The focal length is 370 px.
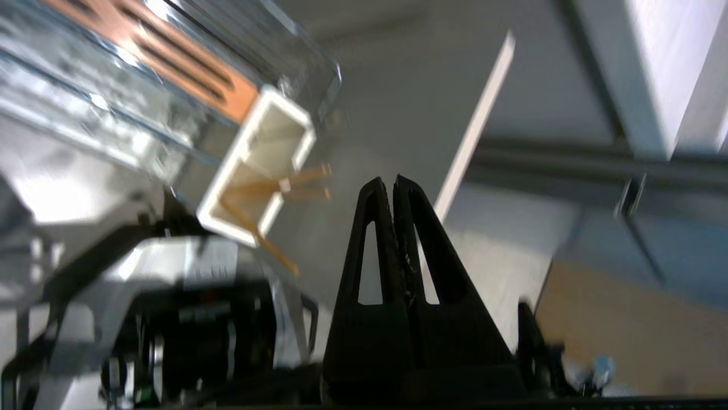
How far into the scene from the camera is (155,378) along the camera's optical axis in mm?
729

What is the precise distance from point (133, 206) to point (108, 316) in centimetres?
30.9

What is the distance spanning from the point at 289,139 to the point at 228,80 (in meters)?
0.093

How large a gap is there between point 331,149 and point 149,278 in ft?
1.612

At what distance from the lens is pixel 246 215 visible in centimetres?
42.6

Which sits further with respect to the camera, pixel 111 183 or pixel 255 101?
pixel 111 183

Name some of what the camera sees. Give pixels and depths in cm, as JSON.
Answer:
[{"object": "utensil box", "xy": [256, 165], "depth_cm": 44.8}, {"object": "chopsticks", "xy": [306, 173], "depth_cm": 40.9}]

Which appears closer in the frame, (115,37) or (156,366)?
(115,37)

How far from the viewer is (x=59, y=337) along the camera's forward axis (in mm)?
615

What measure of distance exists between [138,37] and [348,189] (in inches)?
9.37

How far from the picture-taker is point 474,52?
33.8 centimetres

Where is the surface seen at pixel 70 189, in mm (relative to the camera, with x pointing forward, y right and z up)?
(784, -618, 44)

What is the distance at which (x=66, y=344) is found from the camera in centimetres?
61.3

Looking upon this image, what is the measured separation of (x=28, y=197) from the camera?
0.746 metres

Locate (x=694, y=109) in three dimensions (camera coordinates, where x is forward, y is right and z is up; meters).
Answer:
(0.461, 0.419, 0.126)

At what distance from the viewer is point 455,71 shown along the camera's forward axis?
0.342 metres

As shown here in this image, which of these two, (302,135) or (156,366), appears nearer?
(302,135)

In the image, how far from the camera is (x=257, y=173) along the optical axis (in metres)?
0.444
